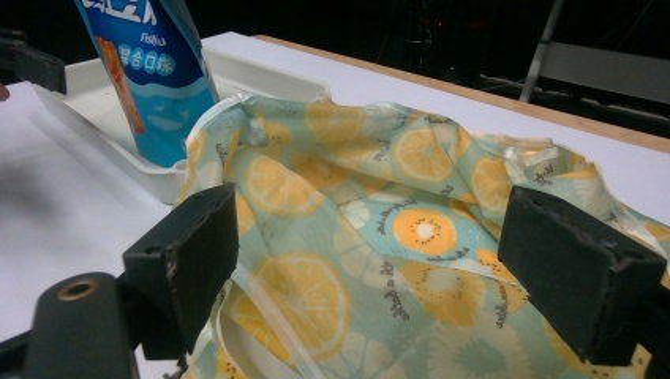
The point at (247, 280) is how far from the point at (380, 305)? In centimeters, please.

5.6

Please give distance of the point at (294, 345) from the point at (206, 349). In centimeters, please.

6.6

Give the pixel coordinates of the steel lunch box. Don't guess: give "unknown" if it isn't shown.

unknown

